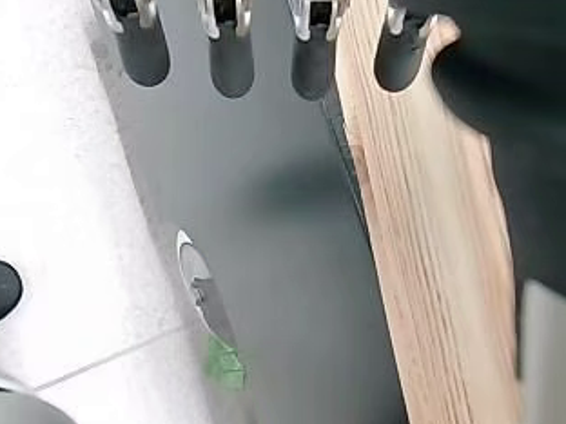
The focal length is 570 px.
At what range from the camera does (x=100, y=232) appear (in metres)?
0.651

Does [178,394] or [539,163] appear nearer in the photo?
[539,163]

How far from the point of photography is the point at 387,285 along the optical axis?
22.0 cm

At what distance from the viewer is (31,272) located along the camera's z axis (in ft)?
2.044

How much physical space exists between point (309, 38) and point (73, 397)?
21.99 inches

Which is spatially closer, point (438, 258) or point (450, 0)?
point (450, 0)

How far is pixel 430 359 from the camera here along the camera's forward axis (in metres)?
0.199

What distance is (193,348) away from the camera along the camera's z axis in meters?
0.656

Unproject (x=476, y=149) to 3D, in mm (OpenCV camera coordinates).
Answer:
(59, -19, 175)

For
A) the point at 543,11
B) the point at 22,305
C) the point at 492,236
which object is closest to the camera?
the point at 543,11

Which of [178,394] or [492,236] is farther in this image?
[178,394]

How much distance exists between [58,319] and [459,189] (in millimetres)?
550

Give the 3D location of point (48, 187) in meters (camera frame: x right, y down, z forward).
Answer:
(-0.263, -0.026, 0.644)

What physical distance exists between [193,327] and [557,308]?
624mm

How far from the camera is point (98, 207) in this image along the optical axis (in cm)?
65.5

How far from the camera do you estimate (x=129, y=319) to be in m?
0.645

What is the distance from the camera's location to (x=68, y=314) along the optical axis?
2.054ft

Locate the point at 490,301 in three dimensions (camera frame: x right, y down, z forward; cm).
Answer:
(6.4, 2.8, 17.3)

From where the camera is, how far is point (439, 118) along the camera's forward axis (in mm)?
187

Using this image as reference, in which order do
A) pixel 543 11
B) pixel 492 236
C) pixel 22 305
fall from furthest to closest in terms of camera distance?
pixel 22 305 → pixel 492 236 → pixel 543 11

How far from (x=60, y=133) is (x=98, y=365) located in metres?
0.267

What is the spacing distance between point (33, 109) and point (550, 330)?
0.680 meters
